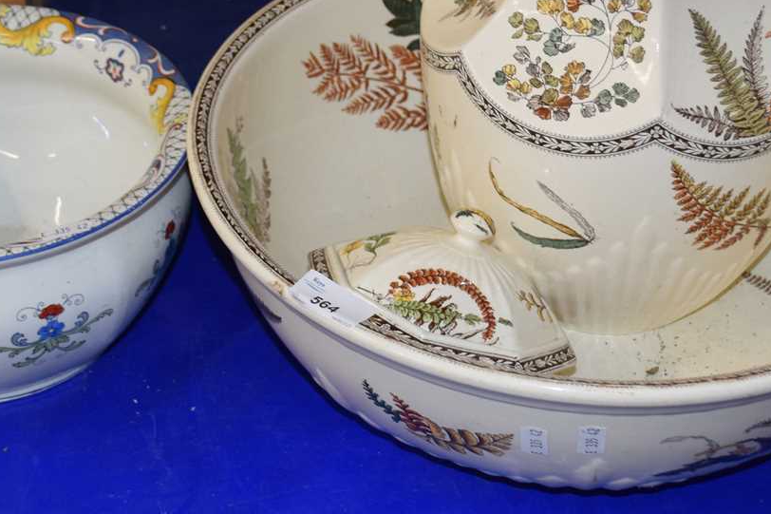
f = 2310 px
Measured along its longest side, the soap dish lid is about 0.133 m.
From the viewpoint of this photo, the fern patterned wash bowl at (x=611, y=379) is 1.100 m away.
